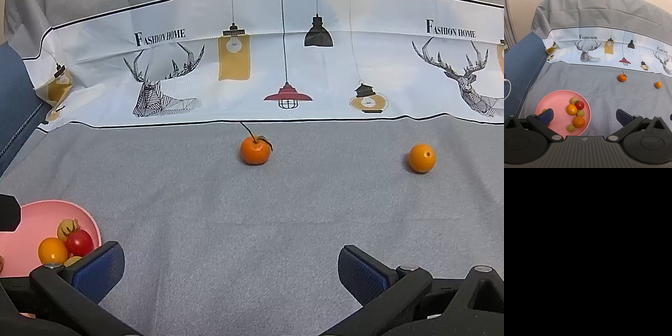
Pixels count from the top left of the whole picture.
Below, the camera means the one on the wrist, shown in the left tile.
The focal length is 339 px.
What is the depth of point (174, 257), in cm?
34.2
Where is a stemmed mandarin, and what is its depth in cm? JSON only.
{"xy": [256, 150], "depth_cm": 43.7}
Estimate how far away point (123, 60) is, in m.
0.659
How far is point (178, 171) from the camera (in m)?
0.458
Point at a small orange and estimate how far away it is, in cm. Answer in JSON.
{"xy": [421, 157], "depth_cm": 38.8}
